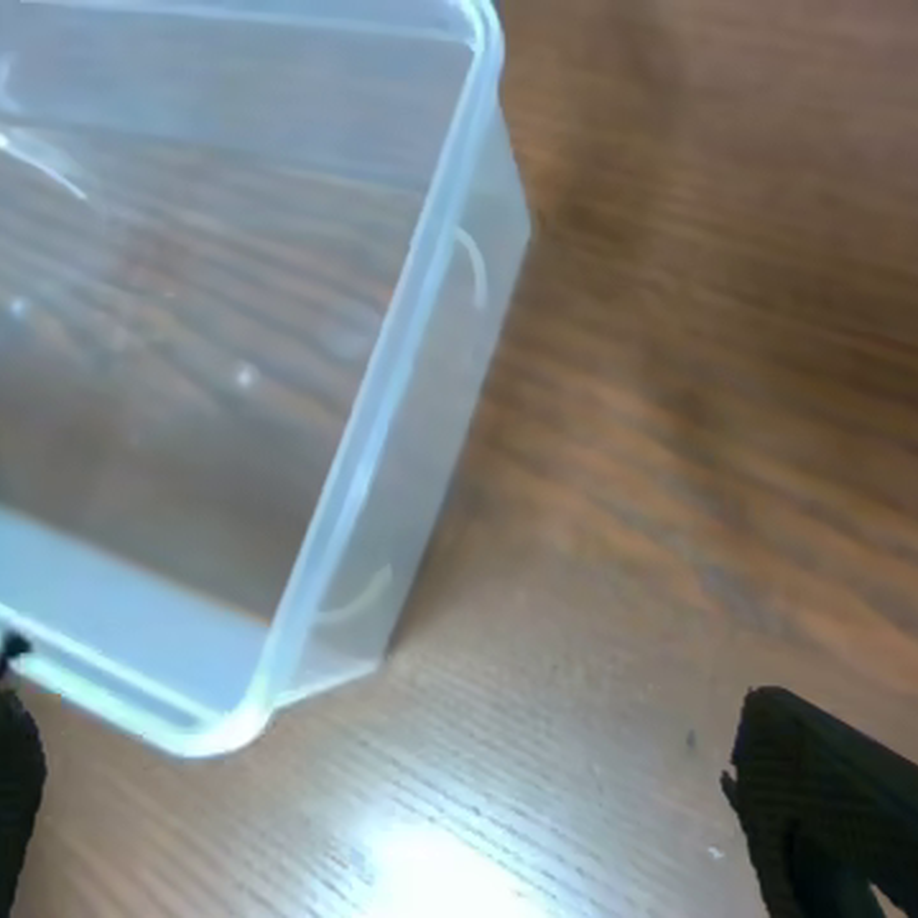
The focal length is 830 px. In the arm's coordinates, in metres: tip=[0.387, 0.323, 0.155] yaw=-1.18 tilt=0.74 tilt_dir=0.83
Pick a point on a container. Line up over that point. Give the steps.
Container: pixel (49, 266)
Where the gripper would land: (583, 694)
Error right in the image ≈ -0.210 m
Error up in the image ≈ 0.169 m
Image right, in the arm's axes = (cos(yaw), sin(yaw)) = (cos(-1.18), sin(-1.18)) = (0.381, -0.925)
Image up, in the arm's axes = (-sin(yaw), cos(yaw)) = (0.925, 0.381)
Move = error right * image right + error up * image up = -0.210 * (0.381, -0.925) + 0.169 * (0.925, 0.381) = (0.076, 0.259) m
Goal = tip + move = (0.387, 0.323) + (0.076, 0.259) = (0.463, 0.582) m
Distance to move = sqrt(0.076^2 + 0.259^2) = 0.270 m
Lined up before the move (within 0.02 m)? 0.270 >= 0.02, so no
